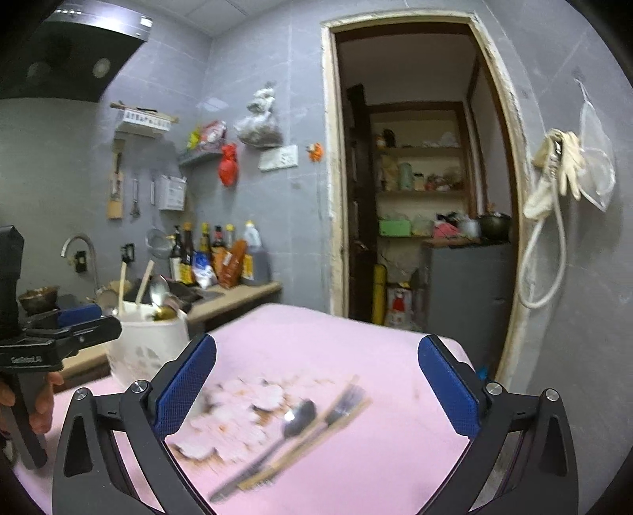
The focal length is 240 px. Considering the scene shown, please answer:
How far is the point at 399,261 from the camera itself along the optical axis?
2.023 meters

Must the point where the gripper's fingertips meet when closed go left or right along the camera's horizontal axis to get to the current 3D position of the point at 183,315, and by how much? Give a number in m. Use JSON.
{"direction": "left", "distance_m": 0.150}

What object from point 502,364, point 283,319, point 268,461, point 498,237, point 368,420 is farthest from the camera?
point 498,237

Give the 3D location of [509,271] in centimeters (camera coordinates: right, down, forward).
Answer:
(96.3, 3.4, 91.3)

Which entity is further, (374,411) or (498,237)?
(498,237)

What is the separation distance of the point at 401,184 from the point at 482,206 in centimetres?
70.9

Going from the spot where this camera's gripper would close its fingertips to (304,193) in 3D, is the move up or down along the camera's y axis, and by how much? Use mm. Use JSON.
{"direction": "up", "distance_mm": 304}

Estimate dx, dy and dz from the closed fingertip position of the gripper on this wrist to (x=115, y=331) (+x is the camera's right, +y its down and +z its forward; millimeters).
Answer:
(-151, 14, 5)

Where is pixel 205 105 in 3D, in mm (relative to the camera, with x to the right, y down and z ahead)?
(-596, -878, 1035)

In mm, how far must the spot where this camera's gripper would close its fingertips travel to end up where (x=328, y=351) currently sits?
295

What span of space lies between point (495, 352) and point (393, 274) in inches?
43.21

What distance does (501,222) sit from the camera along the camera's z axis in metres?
0.932

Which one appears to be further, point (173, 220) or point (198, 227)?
point (198, 227)

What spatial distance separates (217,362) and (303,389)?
16.2 centimetres

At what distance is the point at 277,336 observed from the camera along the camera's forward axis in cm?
45.8

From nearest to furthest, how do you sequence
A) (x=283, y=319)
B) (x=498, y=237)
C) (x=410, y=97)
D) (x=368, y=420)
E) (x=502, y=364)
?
(x=368, y=420) → (x=283, y=319) → (x=502, y=364) → (x=498, y=237) → (x=410, y=97)

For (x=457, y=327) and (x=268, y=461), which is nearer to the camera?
(x=268, y=461)

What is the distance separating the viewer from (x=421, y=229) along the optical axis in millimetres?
1861

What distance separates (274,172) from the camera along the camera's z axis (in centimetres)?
92.1

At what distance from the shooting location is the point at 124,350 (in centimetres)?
21.7

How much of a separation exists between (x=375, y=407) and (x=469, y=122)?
216.0 centimetres

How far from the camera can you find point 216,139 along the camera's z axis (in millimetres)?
936

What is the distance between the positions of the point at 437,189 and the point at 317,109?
141.2 cm

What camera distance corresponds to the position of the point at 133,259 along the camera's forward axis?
2.656 feet

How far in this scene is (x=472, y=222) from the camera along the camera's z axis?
3.886 feet

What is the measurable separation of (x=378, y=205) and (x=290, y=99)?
1.387 meters

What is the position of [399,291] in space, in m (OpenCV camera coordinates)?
(0.648, 0.202, 1.766)
